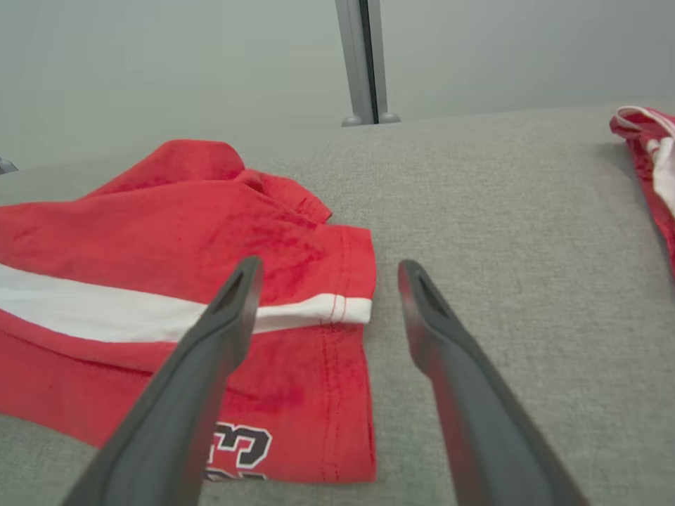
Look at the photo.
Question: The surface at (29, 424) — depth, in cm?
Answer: I'd estimate 17.7 centimeters.

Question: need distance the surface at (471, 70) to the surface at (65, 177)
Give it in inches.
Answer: My estimate is 23.6 inches.

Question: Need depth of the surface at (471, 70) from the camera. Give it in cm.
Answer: The camera is 54.9 centimeters from the surface at (471, 70).

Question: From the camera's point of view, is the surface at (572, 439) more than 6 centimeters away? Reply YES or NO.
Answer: YES

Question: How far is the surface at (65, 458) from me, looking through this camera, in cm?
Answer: The surface at (65, 458) sits about 16.2 centimeters away.

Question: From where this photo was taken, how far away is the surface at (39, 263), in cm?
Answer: The depth is 18.9 centimeters.

